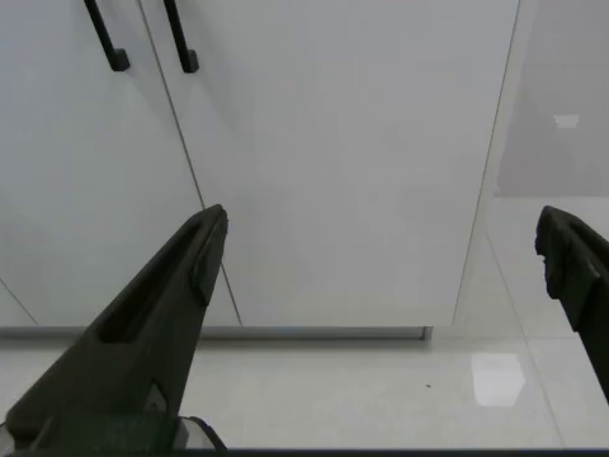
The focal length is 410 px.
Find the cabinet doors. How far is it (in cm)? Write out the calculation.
Position in the image: (331, 151)
Endpoints: (192, 163), (485, 163)
Size in pixels = 485 − 192 = 293 px
Physical size ≈ 37.2 cm
Depth = focal length × physical size ÷ size in pixels = 410 × 37.2 ÷ 293 = 52.1 cm
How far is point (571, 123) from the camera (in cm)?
110.7
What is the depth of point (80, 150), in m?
0.526
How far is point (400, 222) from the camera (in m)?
0.580
